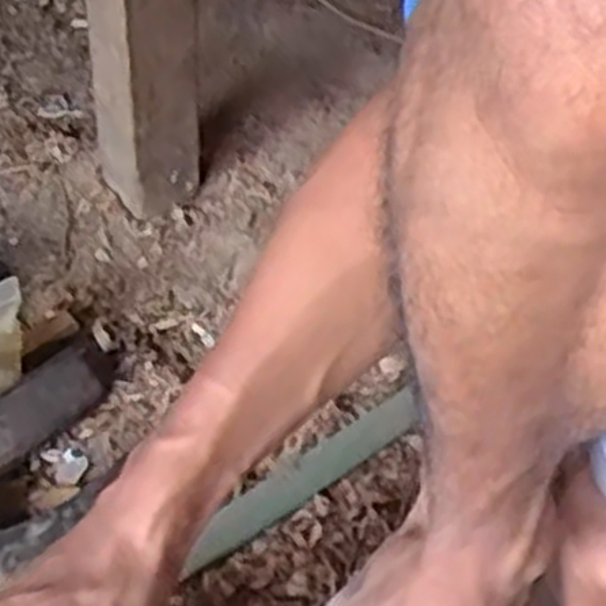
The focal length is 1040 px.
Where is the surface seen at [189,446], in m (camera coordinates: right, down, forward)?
(-0.046, 0.057, 0.432)

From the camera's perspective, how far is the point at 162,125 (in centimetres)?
66.4

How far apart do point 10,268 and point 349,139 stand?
0.35 metres

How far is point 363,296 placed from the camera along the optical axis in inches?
17.40

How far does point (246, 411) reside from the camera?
43.9 cm

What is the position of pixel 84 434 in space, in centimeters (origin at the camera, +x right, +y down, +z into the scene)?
(-12.7, 7.5, 61.7)

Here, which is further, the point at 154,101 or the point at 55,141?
the point at 55,141

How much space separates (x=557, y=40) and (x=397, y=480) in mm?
442

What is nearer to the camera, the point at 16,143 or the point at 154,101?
the point at 154,101

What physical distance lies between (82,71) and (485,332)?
0.65 meters

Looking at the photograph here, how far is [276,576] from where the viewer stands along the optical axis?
1.825 feet

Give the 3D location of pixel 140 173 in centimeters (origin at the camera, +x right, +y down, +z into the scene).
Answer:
(-10.7, -8.6, 68.0)

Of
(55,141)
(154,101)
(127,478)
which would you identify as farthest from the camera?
(55,141)

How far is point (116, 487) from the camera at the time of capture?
1.454 feet

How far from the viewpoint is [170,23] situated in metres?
0.61

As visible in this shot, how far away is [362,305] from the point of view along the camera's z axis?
0.44 meters

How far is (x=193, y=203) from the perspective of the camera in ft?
2.40

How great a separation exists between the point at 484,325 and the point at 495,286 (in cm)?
1.8

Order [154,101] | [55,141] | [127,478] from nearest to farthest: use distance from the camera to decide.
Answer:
[127,478], [154,101], [55,141]

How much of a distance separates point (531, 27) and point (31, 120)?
0.67 meters

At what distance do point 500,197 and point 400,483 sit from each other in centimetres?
39.2

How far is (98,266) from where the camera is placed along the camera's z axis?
70.6 centimetres
